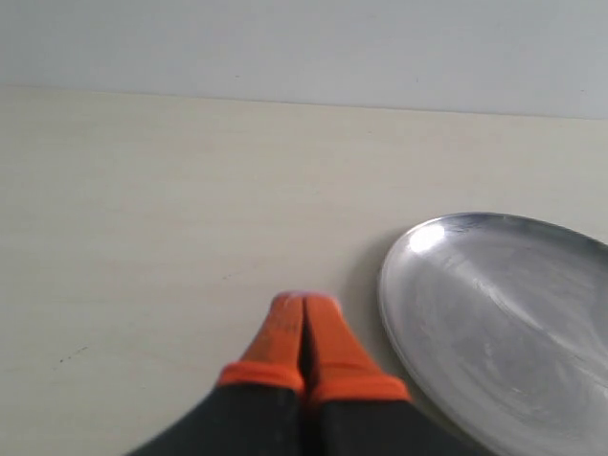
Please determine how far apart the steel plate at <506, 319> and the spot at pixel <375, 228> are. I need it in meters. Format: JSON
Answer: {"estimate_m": 0.135}
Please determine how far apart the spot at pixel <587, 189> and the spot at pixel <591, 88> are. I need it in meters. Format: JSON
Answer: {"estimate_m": 0.226}
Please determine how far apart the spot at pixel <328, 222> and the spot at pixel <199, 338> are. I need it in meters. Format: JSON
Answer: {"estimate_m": 0.171}
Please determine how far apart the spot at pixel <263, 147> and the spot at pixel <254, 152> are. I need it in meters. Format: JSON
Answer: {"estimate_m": 0.019}
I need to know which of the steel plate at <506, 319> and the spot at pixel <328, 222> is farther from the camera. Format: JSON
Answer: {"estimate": "spot at pixel <328, 222>"}
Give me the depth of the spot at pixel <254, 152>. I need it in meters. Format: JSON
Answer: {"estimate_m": 0.535}
